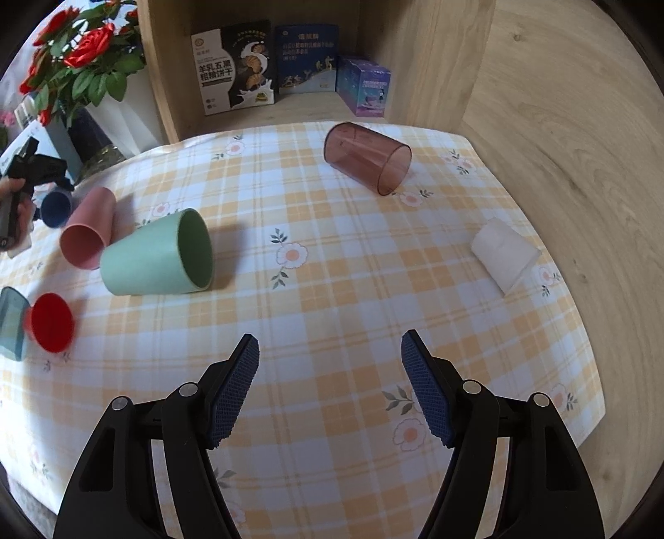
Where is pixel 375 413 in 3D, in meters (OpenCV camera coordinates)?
(0.036, 0.103, 0.170)

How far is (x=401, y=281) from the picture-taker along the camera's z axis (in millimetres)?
232

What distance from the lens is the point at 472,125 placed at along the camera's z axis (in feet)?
1.211

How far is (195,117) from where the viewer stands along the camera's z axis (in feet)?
1.323

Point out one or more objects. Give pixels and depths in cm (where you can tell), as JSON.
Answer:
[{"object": "translucent maroon tumbler", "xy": [367, 157], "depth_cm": 26.1}, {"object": "pink cup", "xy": [89, 228]}, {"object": "clear plastic cup", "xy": [504, 255]}, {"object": "red cup", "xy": [52, 321]}, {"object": "mint green cup", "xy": [157, 257], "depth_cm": 16.4}]

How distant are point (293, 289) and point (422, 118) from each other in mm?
406

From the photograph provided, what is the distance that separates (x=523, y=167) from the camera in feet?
0.941

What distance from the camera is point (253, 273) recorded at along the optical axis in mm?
229

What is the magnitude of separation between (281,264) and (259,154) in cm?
19.8

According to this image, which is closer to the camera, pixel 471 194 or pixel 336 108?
pixel 471 194

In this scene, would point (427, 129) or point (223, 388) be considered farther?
point (427, 129)

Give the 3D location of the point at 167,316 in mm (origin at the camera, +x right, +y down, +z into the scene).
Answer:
(-147, 37, 200)

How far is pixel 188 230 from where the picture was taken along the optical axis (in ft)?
0.671

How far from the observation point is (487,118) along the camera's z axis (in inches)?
12.81

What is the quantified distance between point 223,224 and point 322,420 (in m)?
0.215

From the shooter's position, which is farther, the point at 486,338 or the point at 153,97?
the point at 153,97

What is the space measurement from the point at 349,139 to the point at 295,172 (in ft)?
0.273

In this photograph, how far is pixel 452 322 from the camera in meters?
0.212
